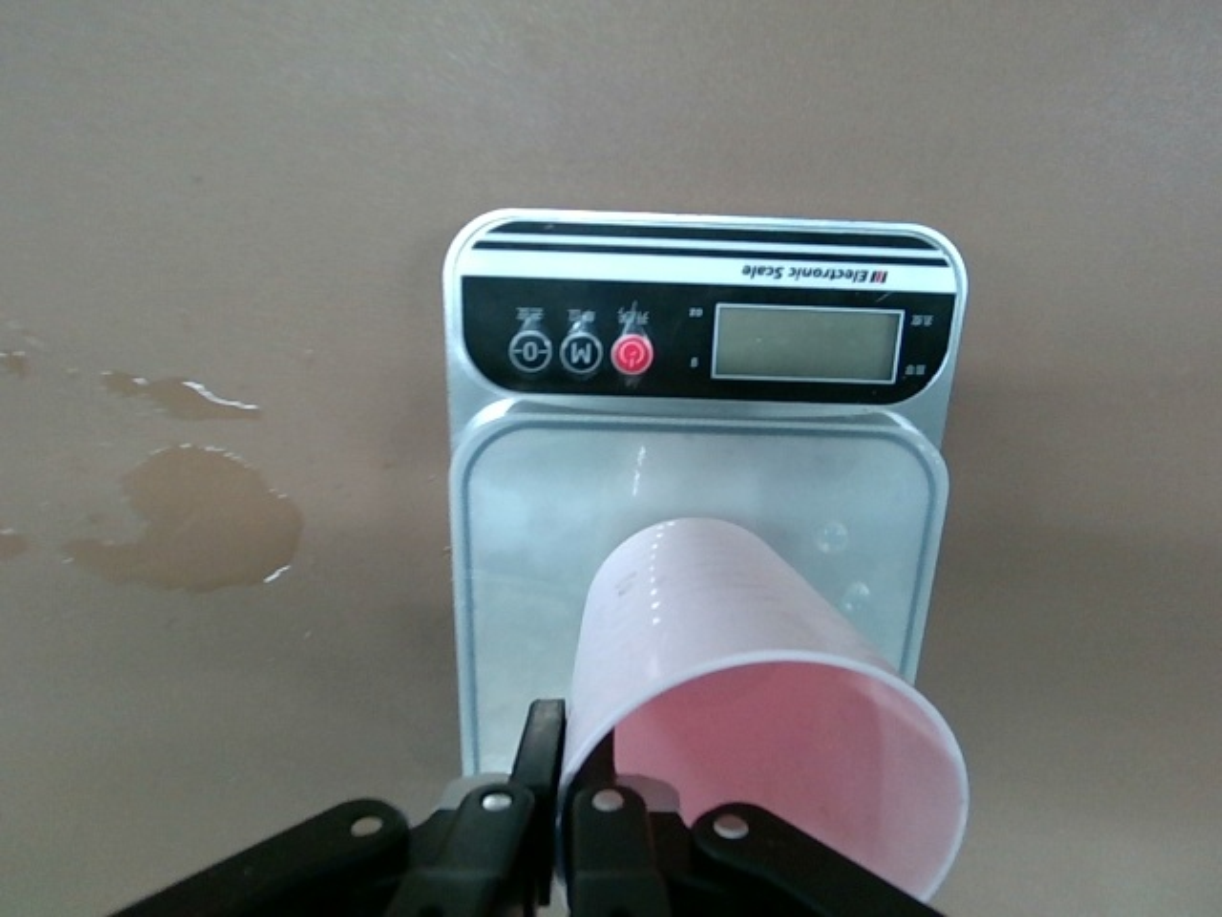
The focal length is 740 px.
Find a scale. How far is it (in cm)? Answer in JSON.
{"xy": [745, 371], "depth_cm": 21.7}
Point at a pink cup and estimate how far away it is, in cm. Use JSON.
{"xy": [739, 692], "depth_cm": 20.3}
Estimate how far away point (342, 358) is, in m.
0.23
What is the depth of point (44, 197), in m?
0.21
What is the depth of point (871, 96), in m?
0.21
